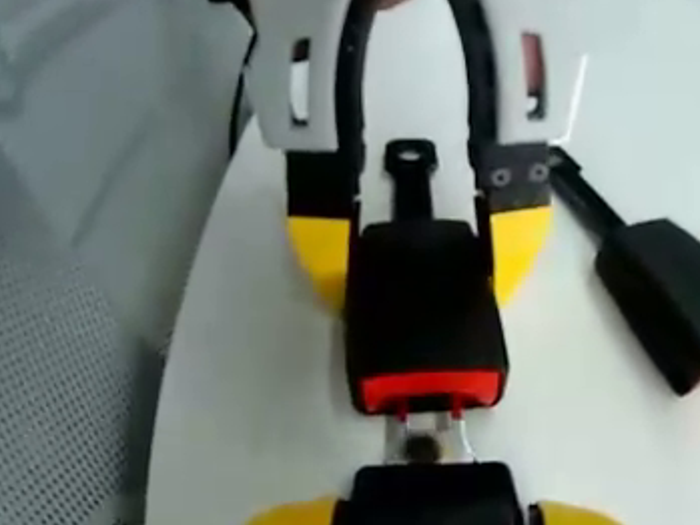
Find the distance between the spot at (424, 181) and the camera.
20.6 centimetres.

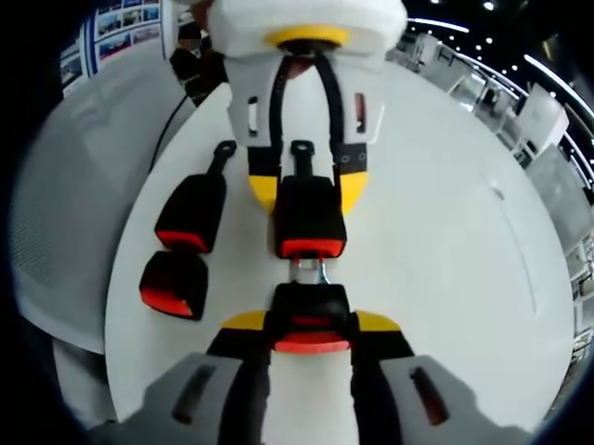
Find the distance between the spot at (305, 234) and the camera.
13.5 centimetres.

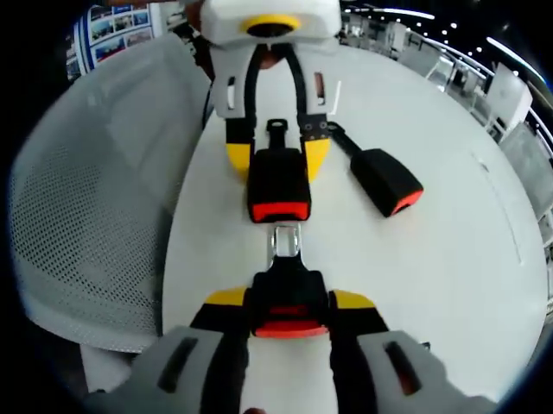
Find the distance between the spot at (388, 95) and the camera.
34.6 centimetres.

